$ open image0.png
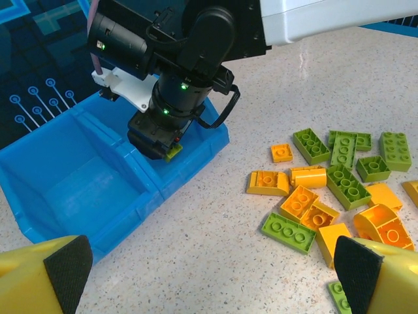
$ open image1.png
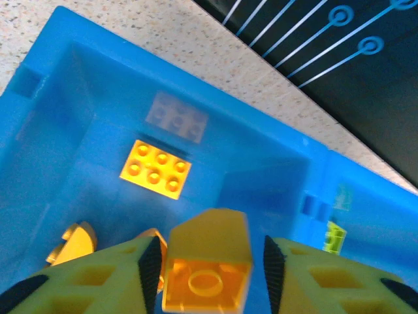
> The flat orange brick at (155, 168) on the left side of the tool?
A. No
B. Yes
B. Yes
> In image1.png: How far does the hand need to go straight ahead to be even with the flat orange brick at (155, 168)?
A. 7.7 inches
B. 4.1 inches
B. 4.1 inches
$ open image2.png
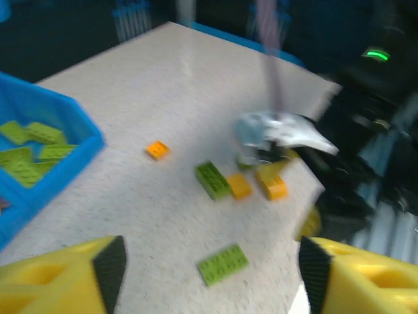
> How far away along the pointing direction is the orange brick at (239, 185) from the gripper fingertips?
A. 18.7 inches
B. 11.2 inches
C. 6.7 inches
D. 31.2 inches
B. 11.2 inches
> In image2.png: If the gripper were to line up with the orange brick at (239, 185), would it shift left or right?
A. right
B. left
A. right
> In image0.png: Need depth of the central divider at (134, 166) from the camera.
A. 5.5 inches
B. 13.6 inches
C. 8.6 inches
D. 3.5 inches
B. 13.6 inches
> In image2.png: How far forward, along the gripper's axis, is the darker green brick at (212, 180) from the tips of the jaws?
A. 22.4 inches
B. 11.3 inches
B. 11.3 inches
